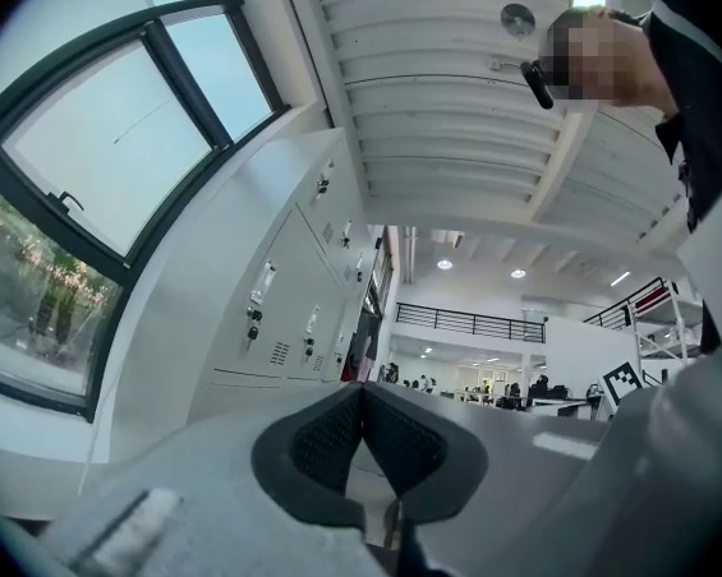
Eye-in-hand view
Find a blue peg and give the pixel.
not in the image

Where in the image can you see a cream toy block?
no cream toy block in this image

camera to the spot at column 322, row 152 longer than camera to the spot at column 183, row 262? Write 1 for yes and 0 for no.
1

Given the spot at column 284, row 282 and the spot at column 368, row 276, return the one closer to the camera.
the spot at column 284, row 282

